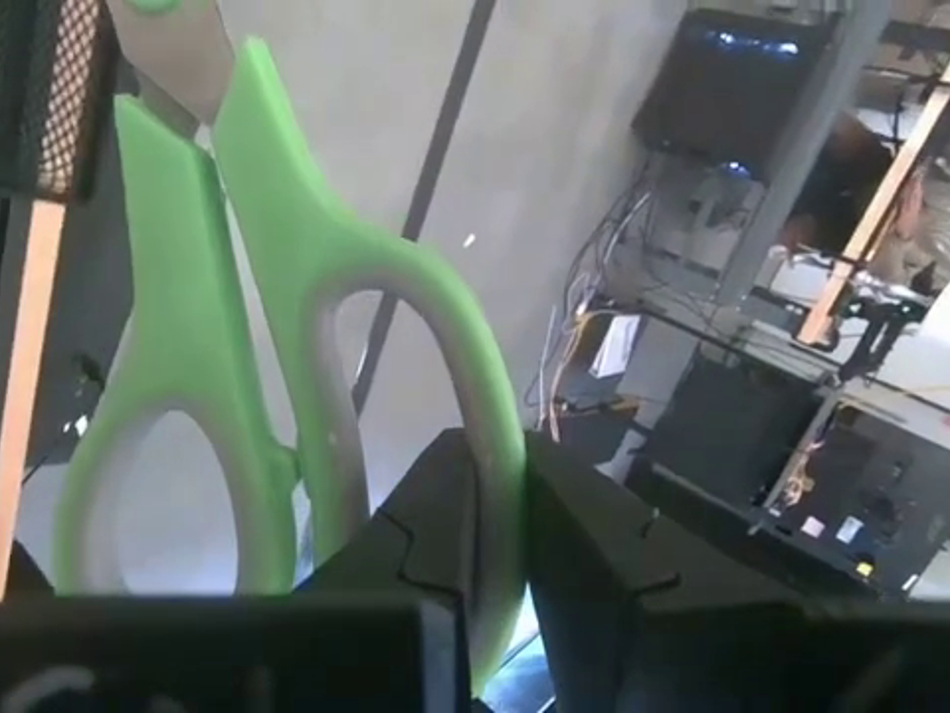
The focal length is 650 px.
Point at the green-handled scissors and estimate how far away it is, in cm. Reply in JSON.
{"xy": [194, 298], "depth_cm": 10.2}
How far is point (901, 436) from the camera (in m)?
2.384
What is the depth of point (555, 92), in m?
1.852
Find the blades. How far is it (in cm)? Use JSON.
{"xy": [177, 56], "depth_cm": 9.8}
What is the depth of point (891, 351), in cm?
250.5
